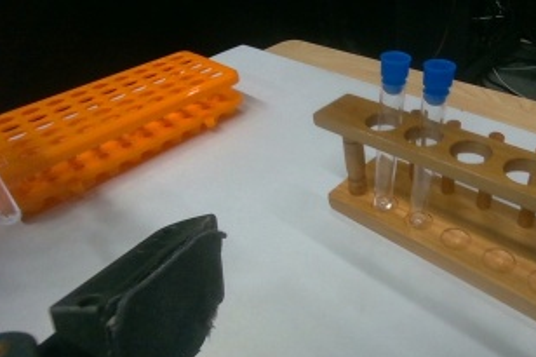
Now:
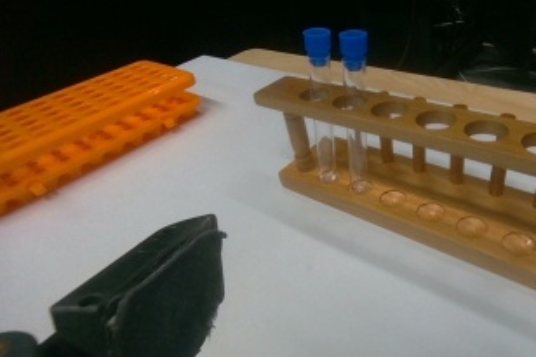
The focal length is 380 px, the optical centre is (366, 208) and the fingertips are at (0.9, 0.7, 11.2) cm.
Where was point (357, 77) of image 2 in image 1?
[437, 111]
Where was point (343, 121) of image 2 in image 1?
[417, 159]
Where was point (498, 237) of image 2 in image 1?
out of view
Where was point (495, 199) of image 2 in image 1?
out of view
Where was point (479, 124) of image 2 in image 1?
out of view
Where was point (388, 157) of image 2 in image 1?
[449, 187]
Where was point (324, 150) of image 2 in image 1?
[383, 174]
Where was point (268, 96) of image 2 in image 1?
[329, 118]
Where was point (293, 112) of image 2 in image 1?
[356, 140]
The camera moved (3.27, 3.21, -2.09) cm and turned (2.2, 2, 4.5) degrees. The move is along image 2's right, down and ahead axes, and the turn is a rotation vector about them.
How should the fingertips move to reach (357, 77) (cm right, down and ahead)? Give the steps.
Same point in image 1: (437, 111)
Lens distortion: small
With the camera's turn undone = (437, 111) rotated by (-2.2, -2, -4.5) degrees = (416, 122)
Shift in x = 416 - 357 = 59 px
Pixels from centre = 416 - 366 = 50 px
Depth = (focal length * move right - pixels from centre * move ahead) / shift = (380 * 3.27 - 50 * (-2.09)) / 59 = (1242.6 - (-104.5)) / 59 = 1347.1 / 59 = 22.8 cm
Right of the camera = (x - centre x) * depth / focal length = (357 - 366) * 22.8 / 380 = -0.5 cm
Down from the camera = (y - centre y) * depth / focal length = (77 - 208) * 22.8 / 380 = -7.9 cm
From the fingertips = (right, down, depth) - fingertips = (-0.5, -7.9, 22.8) - (0.9, 0.7, 11.2) = (-1.4, -8.6, 11.6) cm
Between the fingers? no
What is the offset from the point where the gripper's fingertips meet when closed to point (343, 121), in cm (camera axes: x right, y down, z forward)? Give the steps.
Same point in image 1: (417, 159)
Lens distortion: small
With the camera's turn undone = (417, 159) rotated by (-2.2, -2, -4.5) degrees = (400, 171)
Shift in x = 400 - 343 = 57 px
Pixels from centre = 400 - 366 = 34 px
Depth = (focal length * move right - pixels from centre * move ahead) / shift = (380 * 3.27 - 34 * (-2.09)) / 57 = (1242.6 - (-71.06)) / 57 = 1313.66 / 57 = 23.0 cm
Right of the camera = (x - centre x) * depth / focal length = (343 - 366) * 23.0 / 380 = -1.4 cm
Down from the camera = (y - centre y) * depth / focal length = (121 - 208) * 23.0 / 380 = -5.3 cm
From the fingertips = (right, down, depth) - fingertips = (-1.4, -5.3, 23.0) - (0.9, 0.7, 11.2) = (-2.3, -6.0, 11.8) cm
Between the fingers? no
